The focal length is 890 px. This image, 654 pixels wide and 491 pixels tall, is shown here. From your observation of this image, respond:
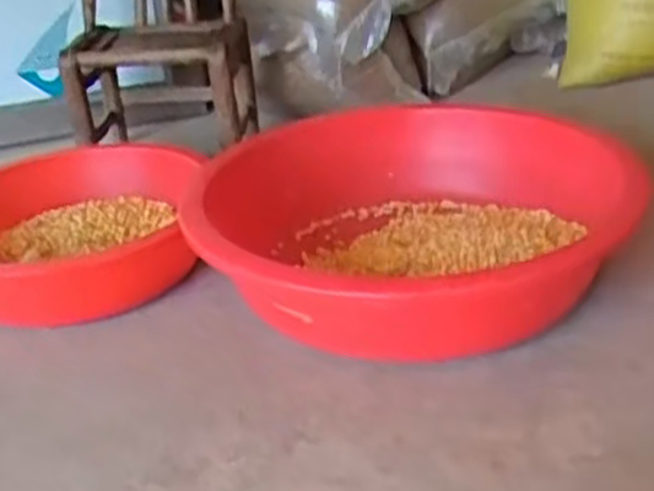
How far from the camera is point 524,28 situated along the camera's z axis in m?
2.23

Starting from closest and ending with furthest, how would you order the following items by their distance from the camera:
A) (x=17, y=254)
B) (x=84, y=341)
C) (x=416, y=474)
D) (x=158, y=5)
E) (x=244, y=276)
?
1. (x=416, y=474)
2. (x=244, y=276)
3. (x=84, y=341)
4. (x=17, y=254)
5. (x=158, y=5)

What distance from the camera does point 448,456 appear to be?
1.05 meters

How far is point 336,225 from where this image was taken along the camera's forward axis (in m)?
1.57

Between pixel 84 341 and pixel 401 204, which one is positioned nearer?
pixel 84 341

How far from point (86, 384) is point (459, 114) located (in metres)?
0.76

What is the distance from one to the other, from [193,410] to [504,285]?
424mm

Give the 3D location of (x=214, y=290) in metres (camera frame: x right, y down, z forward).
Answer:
(-0.172, 0.068, 1.359)

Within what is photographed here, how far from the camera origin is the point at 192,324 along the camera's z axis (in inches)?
51.79

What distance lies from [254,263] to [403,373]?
252 millimetres

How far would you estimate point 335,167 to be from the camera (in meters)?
1.54

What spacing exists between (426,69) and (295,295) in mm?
1067

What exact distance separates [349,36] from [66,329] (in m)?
0.87

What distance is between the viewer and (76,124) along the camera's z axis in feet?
5.86

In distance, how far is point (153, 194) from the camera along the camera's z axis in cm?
159.9

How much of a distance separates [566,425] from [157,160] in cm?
83.8

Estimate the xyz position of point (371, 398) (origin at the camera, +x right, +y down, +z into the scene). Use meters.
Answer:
(0.057, 0.198, 1.152)

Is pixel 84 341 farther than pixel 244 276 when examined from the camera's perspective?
Yes

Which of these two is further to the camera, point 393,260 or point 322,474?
point 393,260

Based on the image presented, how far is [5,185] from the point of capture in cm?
157.7

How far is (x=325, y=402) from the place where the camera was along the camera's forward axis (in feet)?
3.77

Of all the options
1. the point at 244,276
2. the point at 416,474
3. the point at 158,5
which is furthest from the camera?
the point at 158,5

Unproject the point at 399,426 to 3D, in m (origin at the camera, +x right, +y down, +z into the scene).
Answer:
(0.090, 0.225, 1.105)
